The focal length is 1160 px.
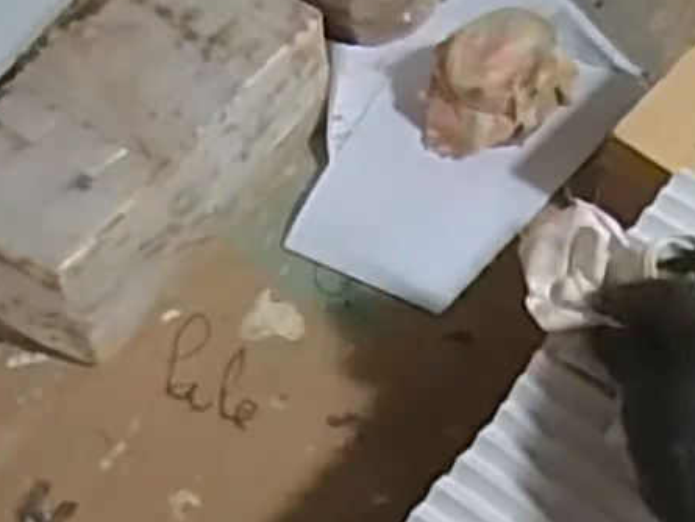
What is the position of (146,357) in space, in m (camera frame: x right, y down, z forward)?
(-0.111, 0.053, 0.647)

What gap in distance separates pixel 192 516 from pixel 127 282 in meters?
0.126

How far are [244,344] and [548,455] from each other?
212 millimetres

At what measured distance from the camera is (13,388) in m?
0.641

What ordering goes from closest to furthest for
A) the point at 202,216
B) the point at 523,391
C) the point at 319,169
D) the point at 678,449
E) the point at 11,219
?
1. the point at 678,449
2. the point at 523,391
3. the point at 11,219
4. the point at 202,216
5. the point at 319,169

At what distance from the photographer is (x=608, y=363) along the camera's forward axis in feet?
1.692

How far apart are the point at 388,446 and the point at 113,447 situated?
14.7cm

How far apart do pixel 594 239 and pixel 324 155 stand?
9.21 inches

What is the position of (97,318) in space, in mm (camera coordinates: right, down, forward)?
(-129, 30, 608)

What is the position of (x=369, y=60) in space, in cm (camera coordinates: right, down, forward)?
(1.4, -13.0, 75.3)

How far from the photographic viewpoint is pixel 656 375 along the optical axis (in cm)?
46.5

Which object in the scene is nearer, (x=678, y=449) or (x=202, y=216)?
(x=678, y=449)

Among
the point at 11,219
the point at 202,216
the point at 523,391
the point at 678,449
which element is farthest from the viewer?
the point at 202,216

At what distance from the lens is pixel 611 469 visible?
497 mm

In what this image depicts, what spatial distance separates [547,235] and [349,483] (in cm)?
17.8

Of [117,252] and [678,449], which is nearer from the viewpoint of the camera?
[678,449]

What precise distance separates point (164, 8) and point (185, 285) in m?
0.155

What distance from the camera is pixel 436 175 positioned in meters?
0.704

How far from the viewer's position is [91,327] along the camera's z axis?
0.611 meters

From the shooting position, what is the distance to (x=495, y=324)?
65.8 cm

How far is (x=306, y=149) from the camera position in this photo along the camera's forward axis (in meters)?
0.712

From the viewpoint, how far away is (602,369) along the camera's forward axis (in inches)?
20.34

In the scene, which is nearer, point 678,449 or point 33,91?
point 678,449
